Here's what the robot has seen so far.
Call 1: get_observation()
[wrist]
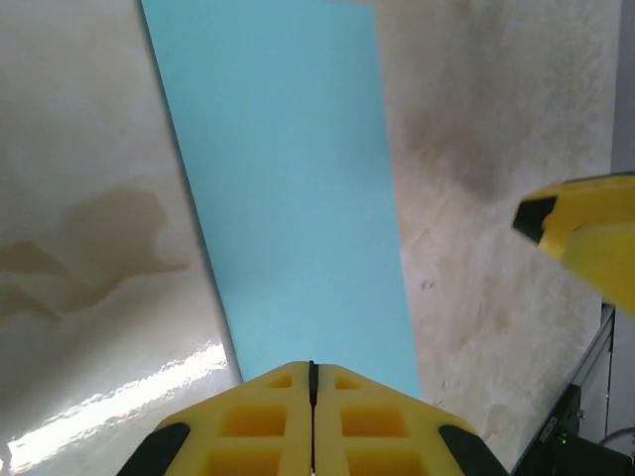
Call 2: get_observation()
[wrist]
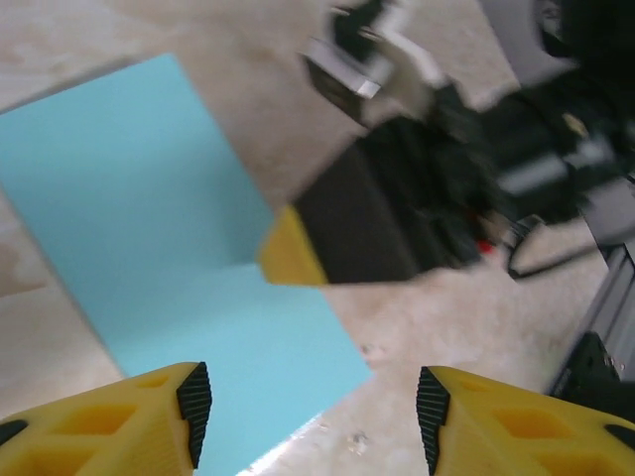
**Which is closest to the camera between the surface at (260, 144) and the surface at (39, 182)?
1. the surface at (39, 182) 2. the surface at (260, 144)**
1

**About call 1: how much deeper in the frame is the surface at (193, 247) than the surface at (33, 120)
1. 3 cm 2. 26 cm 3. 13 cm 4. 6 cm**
1

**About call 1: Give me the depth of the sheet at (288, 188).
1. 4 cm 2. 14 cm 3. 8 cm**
2

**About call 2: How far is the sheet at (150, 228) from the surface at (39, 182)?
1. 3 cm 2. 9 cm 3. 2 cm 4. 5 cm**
4

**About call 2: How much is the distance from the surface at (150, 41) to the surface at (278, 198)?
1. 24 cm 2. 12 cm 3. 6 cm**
2

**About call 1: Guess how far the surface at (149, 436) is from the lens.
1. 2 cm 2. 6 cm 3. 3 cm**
2

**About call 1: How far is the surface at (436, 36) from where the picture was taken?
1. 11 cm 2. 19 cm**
2

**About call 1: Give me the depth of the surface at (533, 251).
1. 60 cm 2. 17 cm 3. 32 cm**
3

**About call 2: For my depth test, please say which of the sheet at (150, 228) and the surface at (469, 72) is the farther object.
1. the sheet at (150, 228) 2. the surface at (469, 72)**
2

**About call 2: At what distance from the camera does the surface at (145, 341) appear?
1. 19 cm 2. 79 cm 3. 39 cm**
1

